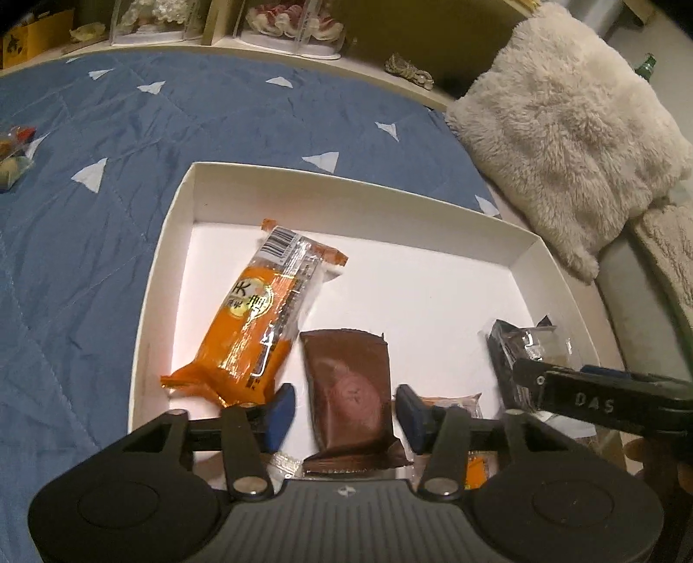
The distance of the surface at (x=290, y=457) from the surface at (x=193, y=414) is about 0.055 m.
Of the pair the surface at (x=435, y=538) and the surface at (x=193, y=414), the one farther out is the surface at (x=193, y=414).
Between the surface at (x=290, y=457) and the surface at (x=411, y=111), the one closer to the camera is the surface at (x=290, y=457).
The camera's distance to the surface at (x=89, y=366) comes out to 0.138 m.
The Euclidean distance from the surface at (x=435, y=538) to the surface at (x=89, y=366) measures 0.185 m.
